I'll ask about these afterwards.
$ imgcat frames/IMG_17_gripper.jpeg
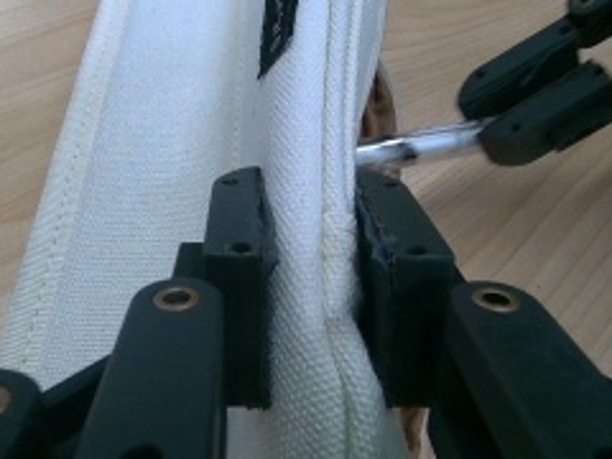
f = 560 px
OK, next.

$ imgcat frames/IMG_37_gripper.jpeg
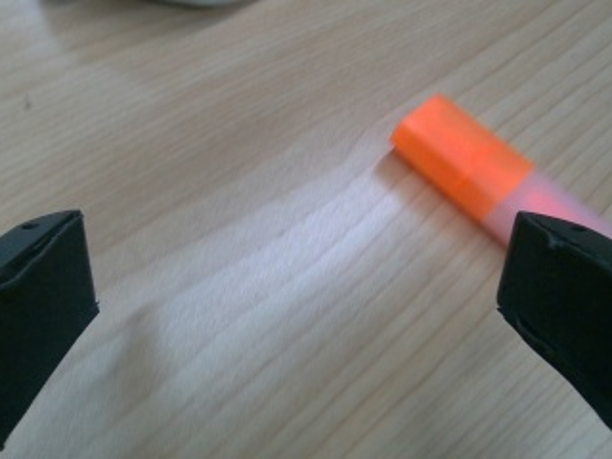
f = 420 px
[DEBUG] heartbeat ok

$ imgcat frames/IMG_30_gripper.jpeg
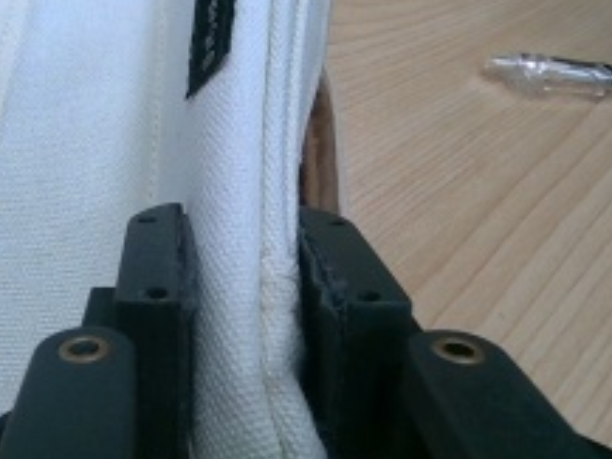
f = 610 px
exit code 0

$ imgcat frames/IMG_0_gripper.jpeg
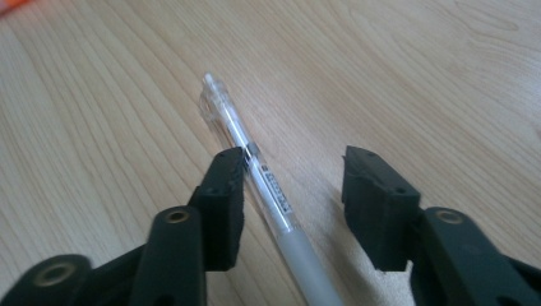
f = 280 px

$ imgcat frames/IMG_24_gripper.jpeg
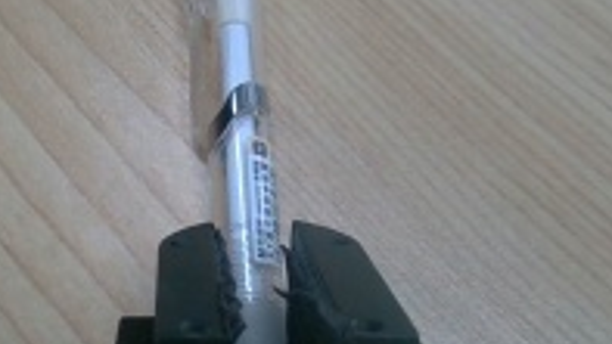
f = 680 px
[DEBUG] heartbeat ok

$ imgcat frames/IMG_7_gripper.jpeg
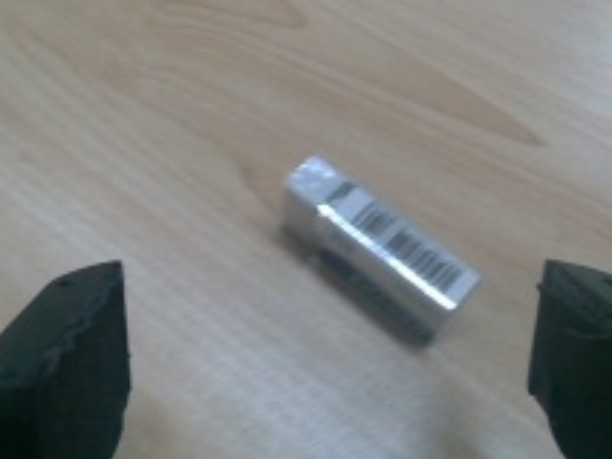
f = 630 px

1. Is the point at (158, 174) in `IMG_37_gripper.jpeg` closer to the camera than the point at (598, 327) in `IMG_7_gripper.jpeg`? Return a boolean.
False
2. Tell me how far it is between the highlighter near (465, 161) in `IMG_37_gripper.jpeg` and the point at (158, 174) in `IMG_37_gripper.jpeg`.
About 10.0 cm
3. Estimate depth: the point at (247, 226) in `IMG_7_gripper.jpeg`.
About 14.7 cm
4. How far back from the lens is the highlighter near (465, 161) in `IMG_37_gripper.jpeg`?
About 13.6 cm
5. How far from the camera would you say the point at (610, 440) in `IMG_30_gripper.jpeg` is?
About 20.7 cm
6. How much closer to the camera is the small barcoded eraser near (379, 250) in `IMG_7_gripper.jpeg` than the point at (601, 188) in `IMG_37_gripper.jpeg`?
2.9 cm
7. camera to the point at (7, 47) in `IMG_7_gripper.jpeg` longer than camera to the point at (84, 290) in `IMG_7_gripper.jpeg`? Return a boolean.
True
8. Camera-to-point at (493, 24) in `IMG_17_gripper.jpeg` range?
About 28.9 cm
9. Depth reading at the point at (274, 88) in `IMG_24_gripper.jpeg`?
About 13.8 cm
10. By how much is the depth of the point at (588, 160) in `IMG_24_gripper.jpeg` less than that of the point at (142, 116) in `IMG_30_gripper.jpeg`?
5.2 cm
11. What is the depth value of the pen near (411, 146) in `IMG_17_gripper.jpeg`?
About 18.2 cm
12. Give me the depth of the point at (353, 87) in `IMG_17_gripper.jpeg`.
About 11.7 cm
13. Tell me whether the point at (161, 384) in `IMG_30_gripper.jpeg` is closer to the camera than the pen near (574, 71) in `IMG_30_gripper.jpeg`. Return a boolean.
True
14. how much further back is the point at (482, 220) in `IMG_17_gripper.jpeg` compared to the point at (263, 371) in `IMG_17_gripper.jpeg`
About 13.4 cm
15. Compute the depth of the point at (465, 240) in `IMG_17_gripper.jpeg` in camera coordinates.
About 21.5 cm
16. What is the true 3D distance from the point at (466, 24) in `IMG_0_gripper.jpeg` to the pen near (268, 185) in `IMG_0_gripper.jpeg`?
About 14.9 cm
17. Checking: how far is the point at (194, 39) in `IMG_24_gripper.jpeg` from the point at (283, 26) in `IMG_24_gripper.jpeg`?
About 1.9 cm
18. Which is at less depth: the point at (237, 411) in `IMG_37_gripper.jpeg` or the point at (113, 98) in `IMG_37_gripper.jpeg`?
The point at (237, 411) in `IMG_37_gripper.jpeg`
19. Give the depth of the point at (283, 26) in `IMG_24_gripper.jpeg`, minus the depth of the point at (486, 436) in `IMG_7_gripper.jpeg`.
2.2 cm
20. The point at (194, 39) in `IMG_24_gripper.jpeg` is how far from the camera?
About 14.3 cm
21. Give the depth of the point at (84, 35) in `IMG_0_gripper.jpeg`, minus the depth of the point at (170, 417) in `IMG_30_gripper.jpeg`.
10.6 cm
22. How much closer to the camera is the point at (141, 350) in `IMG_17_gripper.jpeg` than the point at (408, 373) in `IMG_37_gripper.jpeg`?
5.3 cm
